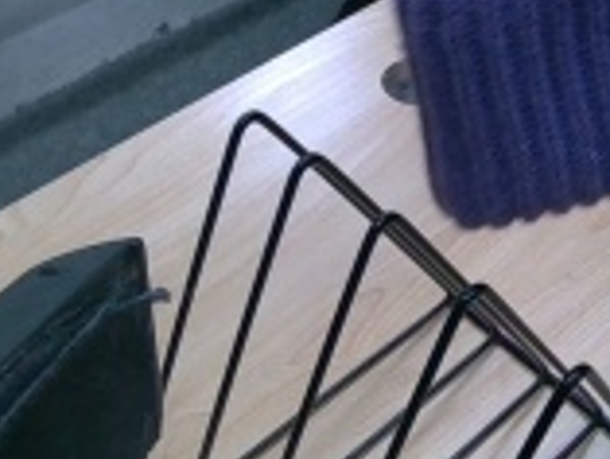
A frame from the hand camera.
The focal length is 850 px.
Give the depth of the spot at pixel x=134, y=449 relative to the camera. [inches] -> 3.4
Estimate the extra distance from the camera to the spot at pixel x=141, y=87 compared with the spot at pixel x=5, y=227. [inches] -> 39.6
quick q: the spot at pixel x=79, y=138 under 100in from the cam? -> yes
depth of the spot at pixel x=308, y=258
[inches] -> 17.5
distance the spot at pixel x=5, y=227 and the spot at pixel x=134, y=449
[inches] -> 16.4
Distance of the spot at pixel x=277, y=17 from the lens (inches)? -> 63.0
